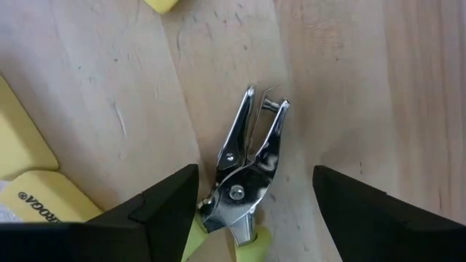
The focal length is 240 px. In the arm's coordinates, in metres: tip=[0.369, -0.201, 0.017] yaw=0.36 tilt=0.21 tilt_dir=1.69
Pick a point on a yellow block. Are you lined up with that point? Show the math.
Yellow block: at (26, 155)
Spot straight below the gripper: (256, 175)
Error right in the image ≈ -0.094 m
Error up in the image ≈ 0.014 m
Image right, in the arm's axes = (cos(yaw), sin(yaw)) = (cos(0.36), sin(0.36)) = (0.936, 0.352)
Image up, in the arm's axes = (-sin(yaw), cos(yaw)) = (-0.352, 0.936)
Move = error right × image right + error up × image up = -0.094 × (0.936, 0.352) + 0.014 × (-0.352, 0.936) = (-0.093, -0.020) m
Target = tip + move = (0.369, -0.201) + (-0.093, -0.020) = (0.276, -0.221) m
Distance to move = √((-0.093)² + (-0.020)²) = 0.095 m
Lined up (within 0.02 m)? 0.095 ≥ 0.02, so no
